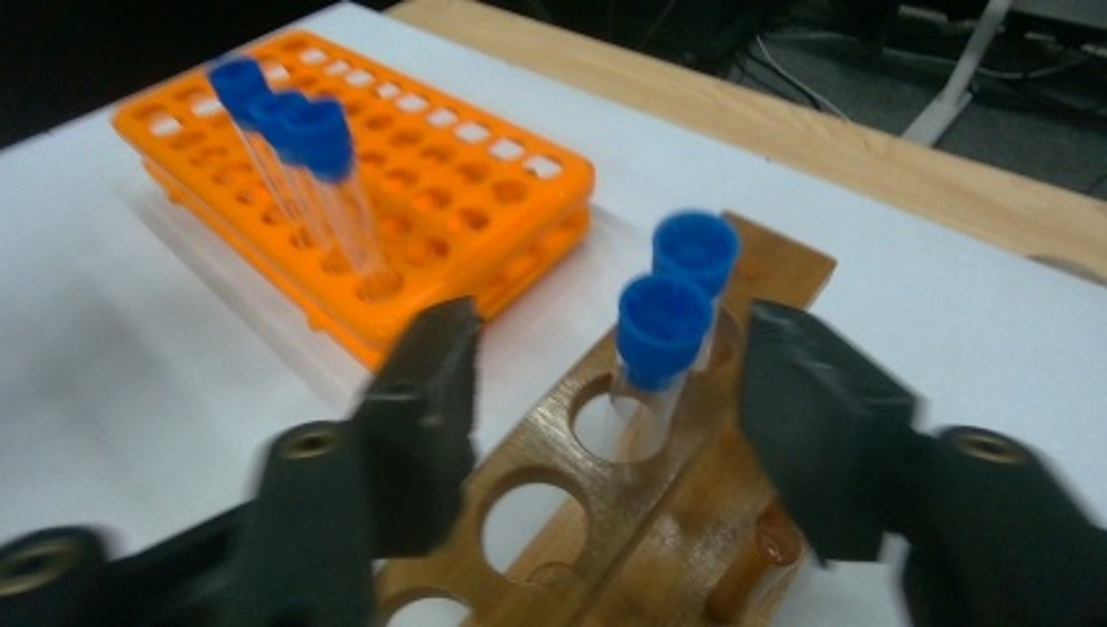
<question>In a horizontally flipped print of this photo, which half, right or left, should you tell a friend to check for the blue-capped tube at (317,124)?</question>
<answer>right</answer>
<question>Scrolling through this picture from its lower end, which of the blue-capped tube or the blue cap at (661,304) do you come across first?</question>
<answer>the blue cap</answer>
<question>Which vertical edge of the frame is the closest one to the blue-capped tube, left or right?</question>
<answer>left</answer>
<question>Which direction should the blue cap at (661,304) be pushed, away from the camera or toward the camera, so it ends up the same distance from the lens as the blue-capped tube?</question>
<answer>away from the camera</answer>
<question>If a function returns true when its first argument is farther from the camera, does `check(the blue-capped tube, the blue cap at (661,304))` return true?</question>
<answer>yes</answer>
